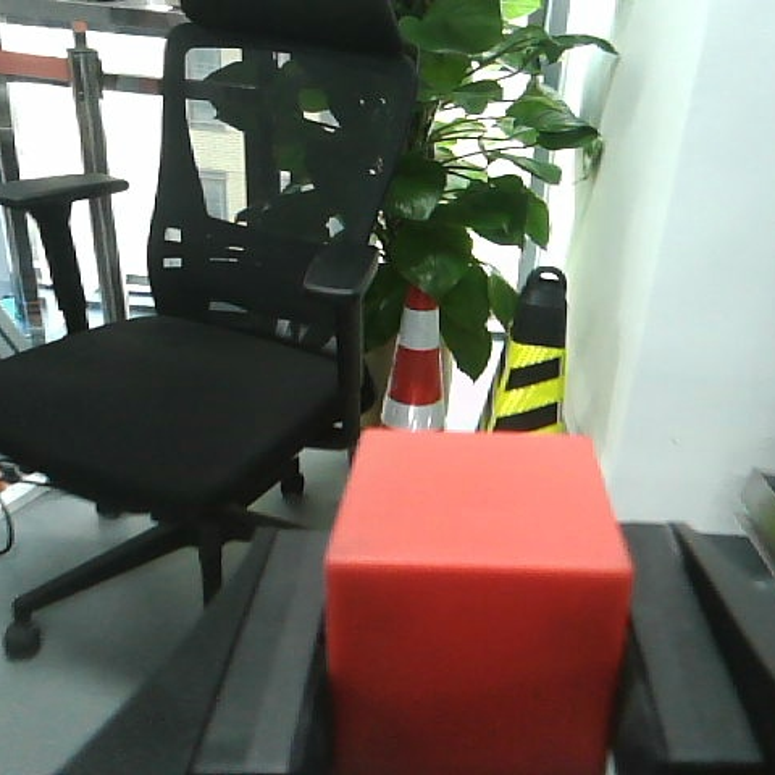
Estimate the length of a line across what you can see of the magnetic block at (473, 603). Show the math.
Real size ≈ 3.0 cm
Opposite edges: (328, 603), (627, 603)
Apparent size = 627 − 328 = 299 px
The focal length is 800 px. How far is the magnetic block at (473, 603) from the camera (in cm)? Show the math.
Distance = focal length × real size ÷ apparent size = 800 × 3.0 ÷ 299 = 8.0 cm
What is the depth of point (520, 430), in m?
1.560
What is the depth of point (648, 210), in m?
1.432
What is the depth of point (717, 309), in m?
1.410
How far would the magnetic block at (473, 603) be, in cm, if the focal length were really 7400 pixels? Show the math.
Distance = focal length × real size ÷ apparent size = 7400 × 3.0 ÷ 299 = 74.2 cm
